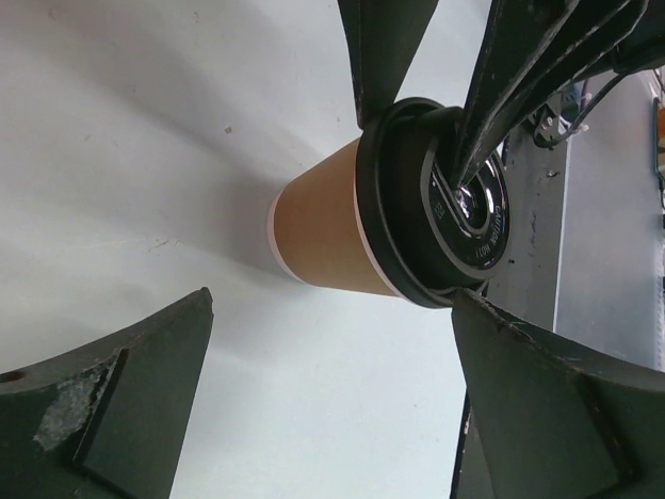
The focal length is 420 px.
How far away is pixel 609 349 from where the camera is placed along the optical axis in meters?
0.502

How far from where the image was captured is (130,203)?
7.42 inches

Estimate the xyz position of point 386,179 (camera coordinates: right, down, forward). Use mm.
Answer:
(20, -26, 153)

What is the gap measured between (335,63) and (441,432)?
0.268 metres

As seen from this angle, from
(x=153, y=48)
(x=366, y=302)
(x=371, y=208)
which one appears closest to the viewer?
(x=371, y=208)

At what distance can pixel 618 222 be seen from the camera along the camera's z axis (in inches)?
22.73

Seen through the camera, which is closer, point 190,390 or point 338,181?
point 190,390

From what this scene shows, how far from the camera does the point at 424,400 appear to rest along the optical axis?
292 mm

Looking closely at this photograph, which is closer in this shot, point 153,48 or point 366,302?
point 153,48

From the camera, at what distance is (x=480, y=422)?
0.121 meters

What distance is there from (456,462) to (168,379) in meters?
0.268

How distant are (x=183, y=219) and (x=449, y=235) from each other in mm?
125

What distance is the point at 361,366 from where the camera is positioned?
0.261 meters

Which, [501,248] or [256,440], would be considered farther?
[256,440]

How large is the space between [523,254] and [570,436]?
1.153ft

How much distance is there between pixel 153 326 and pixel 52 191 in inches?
4.04

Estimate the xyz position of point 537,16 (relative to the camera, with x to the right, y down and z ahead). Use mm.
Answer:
(51, -58, 103)

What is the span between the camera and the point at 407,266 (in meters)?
0.156

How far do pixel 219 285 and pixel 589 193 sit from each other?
50.0 cm

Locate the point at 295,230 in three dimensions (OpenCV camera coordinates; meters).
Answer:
(-0.018, -0.009, 0.204)

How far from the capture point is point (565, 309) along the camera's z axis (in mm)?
437

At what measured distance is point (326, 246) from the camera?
183 millimetres

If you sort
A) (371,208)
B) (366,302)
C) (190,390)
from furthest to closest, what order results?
1. (366,302)
2. (371,208)
3. (190,390)
